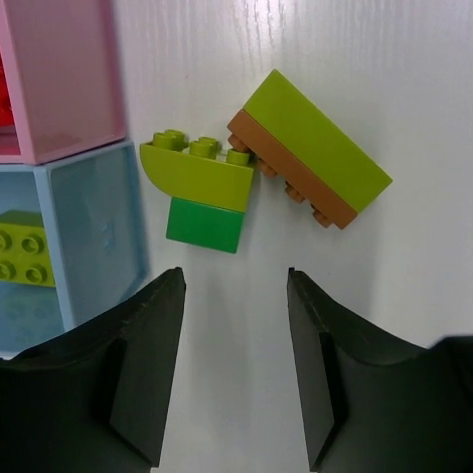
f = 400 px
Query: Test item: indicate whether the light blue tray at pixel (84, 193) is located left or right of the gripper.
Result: left
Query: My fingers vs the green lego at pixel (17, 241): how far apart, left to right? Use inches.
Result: 4.1 in left
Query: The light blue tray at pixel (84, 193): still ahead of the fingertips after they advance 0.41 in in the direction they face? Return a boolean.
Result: true
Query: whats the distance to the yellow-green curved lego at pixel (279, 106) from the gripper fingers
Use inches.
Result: 2.7 in
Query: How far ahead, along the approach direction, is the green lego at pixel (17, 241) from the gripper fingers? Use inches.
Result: 1.4 in
